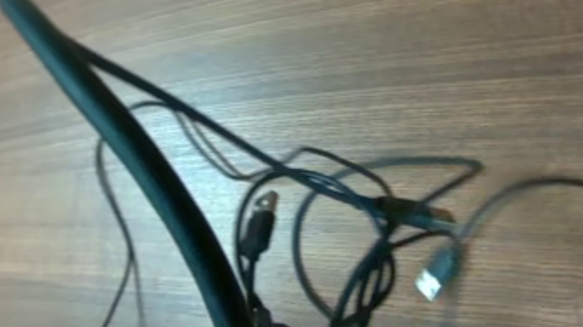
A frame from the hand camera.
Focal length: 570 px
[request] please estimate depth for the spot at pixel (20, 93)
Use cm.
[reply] Close to 57.4 cm.
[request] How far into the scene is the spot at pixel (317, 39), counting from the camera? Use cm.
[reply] About 42.4 cm from the camera.
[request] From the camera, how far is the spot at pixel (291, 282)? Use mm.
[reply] Looks like 404 mm.
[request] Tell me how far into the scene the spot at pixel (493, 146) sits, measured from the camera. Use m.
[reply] It's roughly 0.357 m from the lens.
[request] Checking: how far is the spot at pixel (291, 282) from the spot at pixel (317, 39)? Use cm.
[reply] roughly 18.0 cm
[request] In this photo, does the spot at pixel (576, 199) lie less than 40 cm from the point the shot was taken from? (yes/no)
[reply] Yes
